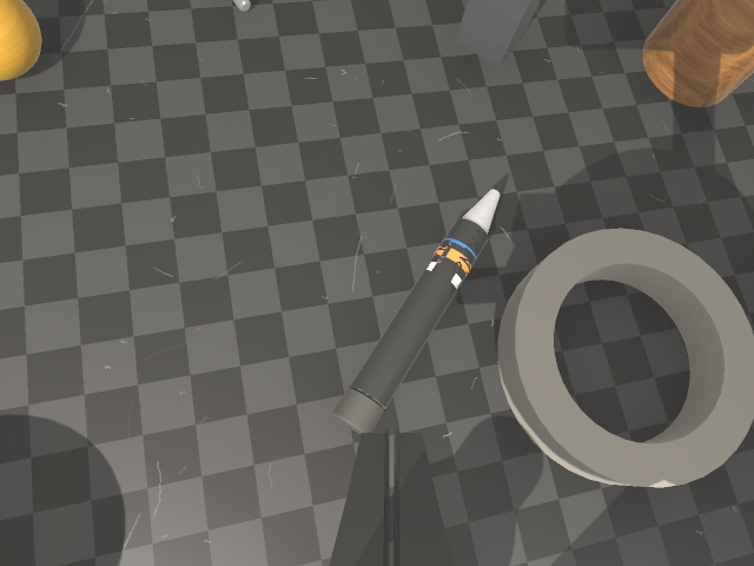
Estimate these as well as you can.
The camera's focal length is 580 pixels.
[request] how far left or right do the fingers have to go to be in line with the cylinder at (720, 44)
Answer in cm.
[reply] Right by 15.5 cm
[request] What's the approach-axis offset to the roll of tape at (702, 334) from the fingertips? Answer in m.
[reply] 0.128 m
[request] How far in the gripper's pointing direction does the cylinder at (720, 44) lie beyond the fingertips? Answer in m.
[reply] 0.214 m
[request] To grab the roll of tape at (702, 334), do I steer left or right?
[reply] Right
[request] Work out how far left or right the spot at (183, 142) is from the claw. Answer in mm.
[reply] Left by 96 mm
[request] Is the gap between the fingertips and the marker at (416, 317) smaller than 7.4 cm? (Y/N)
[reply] N
